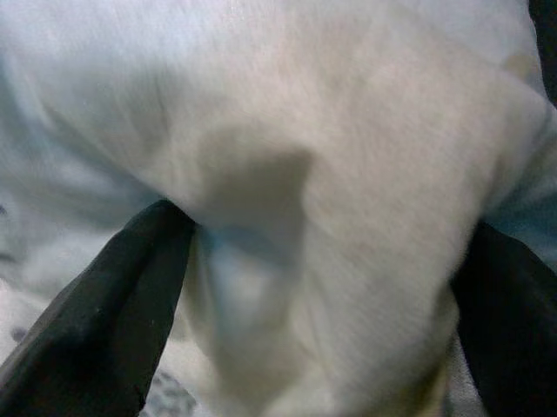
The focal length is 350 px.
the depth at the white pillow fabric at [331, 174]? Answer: around 5.9 centimetres
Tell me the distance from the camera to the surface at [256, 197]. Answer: around 7.0 centimetres
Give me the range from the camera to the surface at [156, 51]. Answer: around 6.3 centimetres
